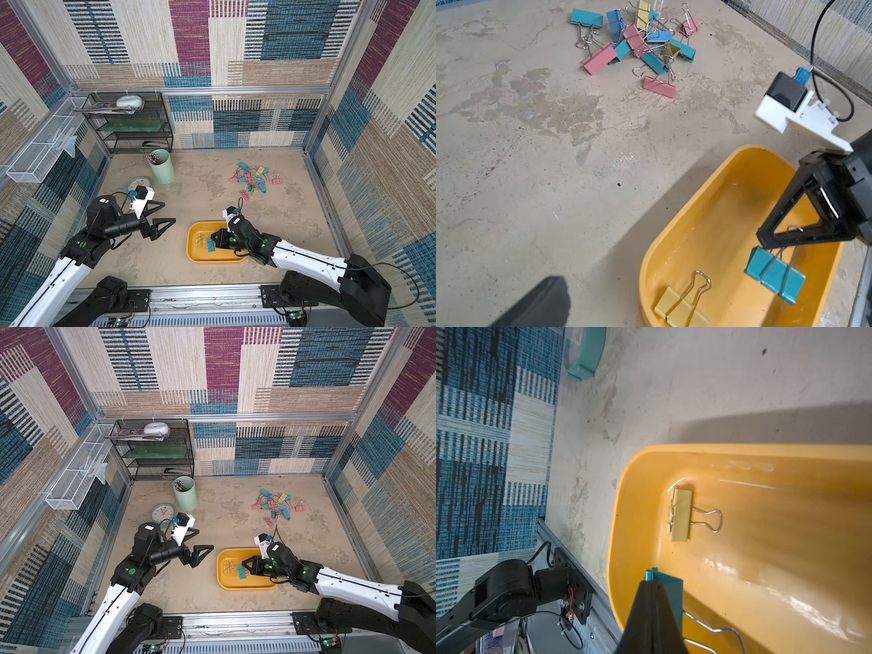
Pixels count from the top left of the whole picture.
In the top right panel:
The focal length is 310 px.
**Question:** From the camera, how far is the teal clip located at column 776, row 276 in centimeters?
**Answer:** 28.2

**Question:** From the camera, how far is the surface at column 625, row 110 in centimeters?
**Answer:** 48.7

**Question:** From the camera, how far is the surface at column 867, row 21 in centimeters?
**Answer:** 56.6

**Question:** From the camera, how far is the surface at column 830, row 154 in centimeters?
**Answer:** 25.9

